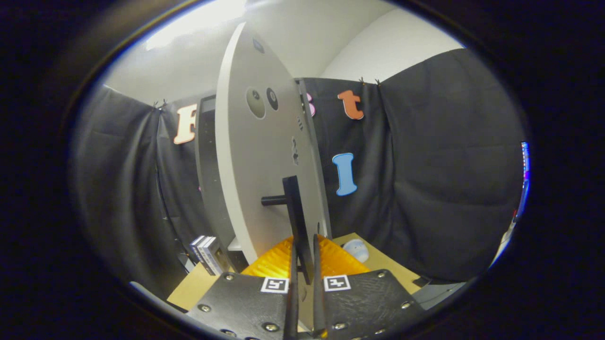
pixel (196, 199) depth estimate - 83.2 cm
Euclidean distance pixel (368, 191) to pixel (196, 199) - 117.1 cm
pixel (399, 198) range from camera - 101.7 cm
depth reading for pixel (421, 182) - 84.1 cm
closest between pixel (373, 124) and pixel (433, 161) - Pixel (433, 161)
